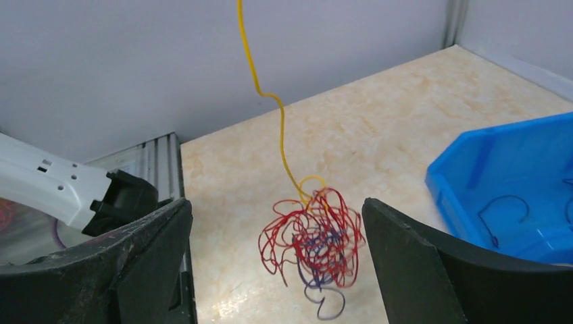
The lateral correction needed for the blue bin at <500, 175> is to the right.
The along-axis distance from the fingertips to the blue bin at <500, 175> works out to 7 in.
